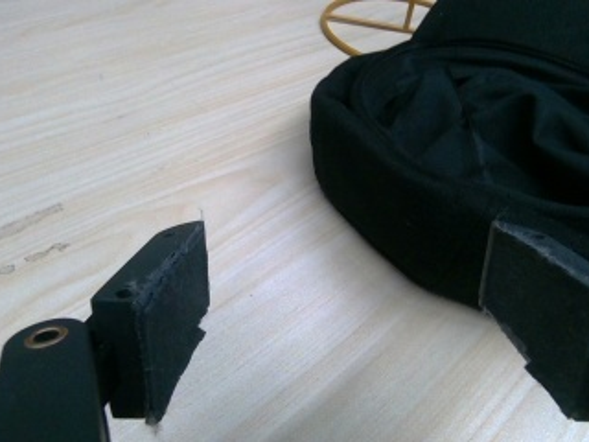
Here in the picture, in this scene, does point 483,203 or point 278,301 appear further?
point 278,301

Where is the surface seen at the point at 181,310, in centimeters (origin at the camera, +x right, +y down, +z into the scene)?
(-2.4, 1.9, 8.5)

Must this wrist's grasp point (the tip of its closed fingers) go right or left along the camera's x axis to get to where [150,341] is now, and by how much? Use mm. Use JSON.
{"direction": "left", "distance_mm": 40}

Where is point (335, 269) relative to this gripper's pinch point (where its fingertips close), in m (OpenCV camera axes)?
(0.007, 0.017, 0.089)

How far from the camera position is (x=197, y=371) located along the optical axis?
16.6 centimetres

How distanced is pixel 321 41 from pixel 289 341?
27.7 centimetres

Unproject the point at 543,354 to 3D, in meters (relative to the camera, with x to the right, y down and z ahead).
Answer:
(0.050, 0.027, 0.077)

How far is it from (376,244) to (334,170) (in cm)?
4.5

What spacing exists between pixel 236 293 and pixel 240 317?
1.2 cm

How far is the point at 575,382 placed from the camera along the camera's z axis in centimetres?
6.9

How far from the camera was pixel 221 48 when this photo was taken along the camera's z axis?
1.091ft

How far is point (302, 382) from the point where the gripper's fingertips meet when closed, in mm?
80

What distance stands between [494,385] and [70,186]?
0.24m

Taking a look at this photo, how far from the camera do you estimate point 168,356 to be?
0.08 meters

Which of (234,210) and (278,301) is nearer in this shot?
(278,301)

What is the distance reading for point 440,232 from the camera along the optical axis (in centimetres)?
17.0

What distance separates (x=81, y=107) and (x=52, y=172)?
0.202 feet

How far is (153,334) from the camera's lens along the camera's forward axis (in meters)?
0.07

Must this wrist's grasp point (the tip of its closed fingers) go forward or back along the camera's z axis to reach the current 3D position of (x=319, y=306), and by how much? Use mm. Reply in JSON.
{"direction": "forward", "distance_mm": 75}

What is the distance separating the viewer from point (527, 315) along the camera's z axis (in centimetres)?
8.1

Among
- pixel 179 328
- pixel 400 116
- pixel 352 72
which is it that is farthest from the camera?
pixel 352 72

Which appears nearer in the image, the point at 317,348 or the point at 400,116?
the point at 317,348

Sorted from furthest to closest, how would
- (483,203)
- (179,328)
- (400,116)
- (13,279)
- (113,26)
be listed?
(113,26), (400,116), (13,279), (483,203), (179,328)

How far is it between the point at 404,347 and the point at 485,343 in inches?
1.53

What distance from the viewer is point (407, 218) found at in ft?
0.59

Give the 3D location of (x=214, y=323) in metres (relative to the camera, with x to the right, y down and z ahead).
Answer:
(-0.036, 0.046, 0.180)

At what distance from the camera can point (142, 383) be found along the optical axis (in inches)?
2.81
